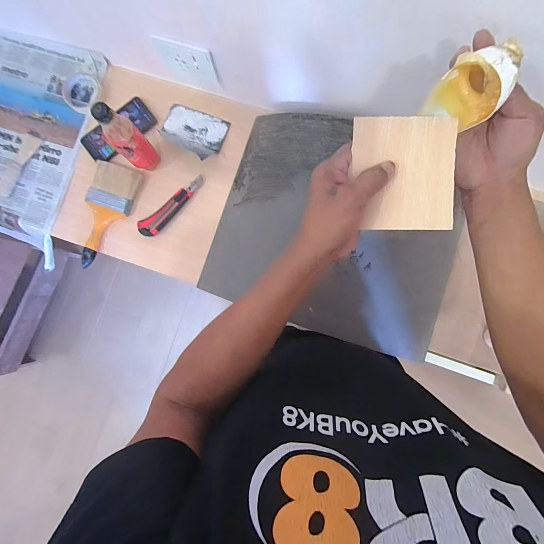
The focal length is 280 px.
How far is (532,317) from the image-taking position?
0.977 feet

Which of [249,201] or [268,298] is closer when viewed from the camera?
[268,298]

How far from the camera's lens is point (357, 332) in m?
0.531

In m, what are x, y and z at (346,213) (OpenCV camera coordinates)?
(0.074, -0.058, 0.283)

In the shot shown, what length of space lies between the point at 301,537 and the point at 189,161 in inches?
25.05

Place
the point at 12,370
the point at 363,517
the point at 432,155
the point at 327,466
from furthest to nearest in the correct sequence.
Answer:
the point at 12,370
the point at 432,155
the point at 327,466
the point at 363,517

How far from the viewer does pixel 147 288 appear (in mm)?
1445

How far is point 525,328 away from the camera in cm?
30.3

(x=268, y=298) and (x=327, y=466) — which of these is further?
(x=268, y=298)

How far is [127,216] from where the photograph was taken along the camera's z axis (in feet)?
1.987

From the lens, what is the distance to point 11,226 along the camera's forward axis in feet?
2.105

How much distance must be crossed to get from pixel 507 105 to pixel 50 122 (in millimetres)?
828

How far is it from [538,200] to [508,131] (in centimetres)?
45.6

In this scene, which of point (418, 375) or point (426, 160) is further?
point (418, 375)

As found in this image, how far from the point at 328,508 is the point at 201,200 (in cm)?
57.5

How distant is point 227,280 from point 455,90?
43.4 cm

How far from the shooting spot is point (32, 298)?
123.4cm

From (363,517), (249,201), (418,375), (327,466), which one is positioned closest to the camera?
(363,517)

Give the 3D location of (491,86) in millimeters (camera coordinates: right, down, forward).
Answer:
(195, -166, 253)

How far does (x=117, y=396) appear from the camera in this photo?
5.320 feet

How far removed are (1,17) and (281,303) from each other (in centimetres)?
94.1

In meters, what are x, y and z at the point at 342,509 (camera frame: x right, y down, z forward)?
(0.044, 0.146, 0.175)

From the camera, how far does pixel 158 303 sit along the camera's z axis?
4.729 ft
